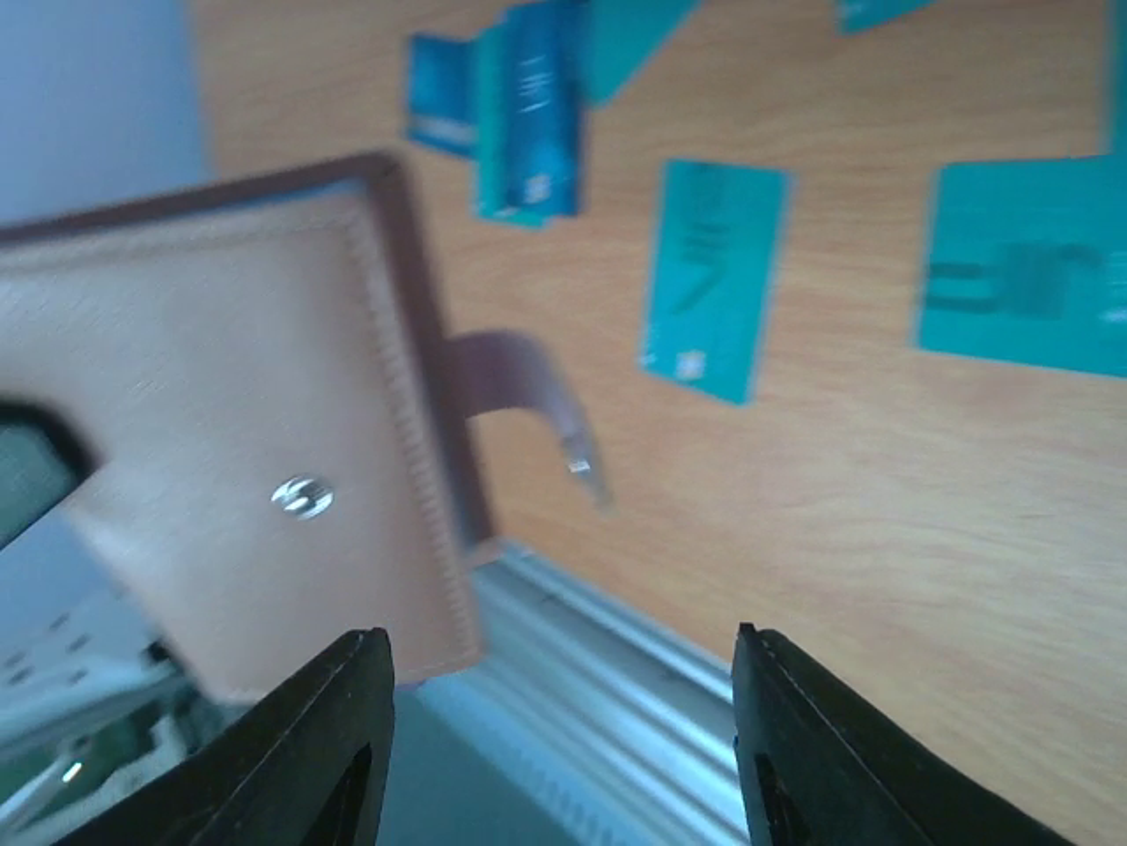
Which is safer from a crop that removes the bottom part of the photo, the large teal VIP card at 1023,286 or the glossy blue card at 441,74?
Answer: the glossy blue card
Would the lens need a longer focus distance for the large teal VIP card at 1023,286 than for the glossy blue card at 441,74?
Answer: no
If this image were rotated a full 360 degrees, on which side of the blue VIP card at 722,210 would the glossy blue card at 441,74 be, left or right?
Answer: left
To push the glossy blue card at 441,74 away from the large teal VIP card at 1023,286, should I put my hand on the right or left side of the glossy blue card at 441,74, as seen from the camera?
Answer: right
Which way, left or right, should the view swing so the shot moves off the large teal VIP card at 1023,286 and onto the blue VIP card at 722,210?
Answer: left
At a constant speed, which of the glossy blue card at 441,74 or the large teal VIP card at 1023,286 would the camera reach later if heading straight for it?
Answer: the glossy blue card
